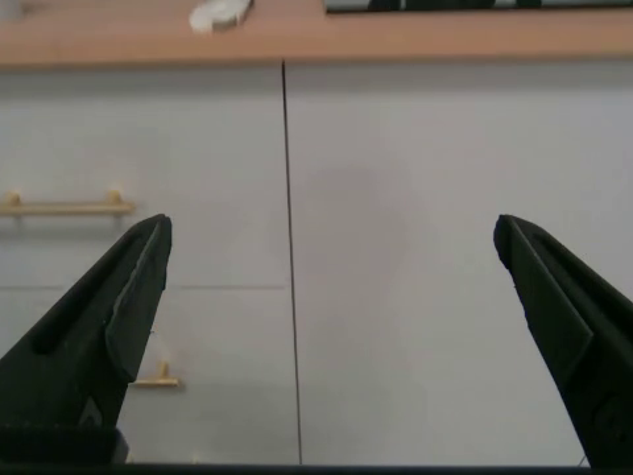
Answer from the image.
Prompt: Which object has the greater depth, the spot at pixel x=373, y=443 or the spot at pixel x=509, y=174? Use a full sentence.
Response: When the spot at pixel x=373, y=443 and the spot at pixel x=509, y=174 are compared by camera distance, the farther is the spot at pixel x=373, y=443.

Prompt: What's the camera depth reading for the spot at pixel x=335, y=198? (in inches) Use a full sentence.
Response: The estimated depth of the spot at pixel x=335, y=198 from the camera is 15.3 inches.

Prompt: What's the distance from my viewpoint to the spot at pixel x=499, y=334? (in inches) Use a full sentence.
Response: Judging by eye, the spot at pixel x=499, y=334 is 19.8 inches from the camera.

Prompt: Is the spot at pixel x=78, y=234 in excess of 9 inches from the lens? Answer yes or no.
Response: Yes

